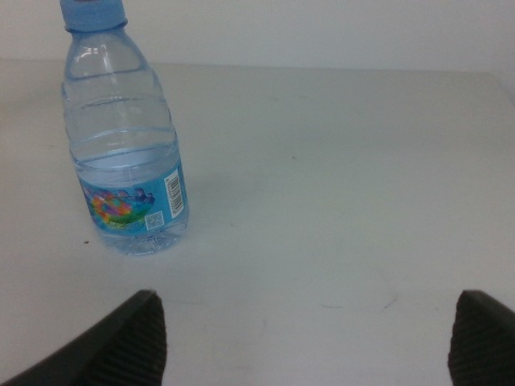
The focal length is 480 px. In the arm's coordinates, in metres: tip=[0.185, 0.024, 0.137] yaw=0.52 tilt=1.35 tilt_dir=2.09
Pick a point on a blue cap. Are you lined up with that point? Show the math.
Blue cap: at (103, 17)
Going straight down, the gripper lands: below the image
Gap right in the image ≈ -0.100 m
Gap up in the image ≈ 0.176 m
Image right, in the arm's axes = (cos(yaw), sin(yaw)) = (cos(0.52), sin(0.52)) = (0.868, 0.497)
Image up, in the arm's axes = (-sin(yaw), cos(yaw)) = (-0.497, 0.868)
Move = gap right × image right + gap up × image up = -0.100 × (0.868, 0.497) + 0.176 × (-0.497, 0.868) = (-0.174, 0.103) m
Goal = tip + move = (0.185, 0.024) + (-0.174, 0.103) = (0.011, 0.127) m
Distance to move = √((-0.174)² + 0.103²) = 0.202 m
Lined up (within 0.02 m)? 0.202 ≥ 0.02, so no
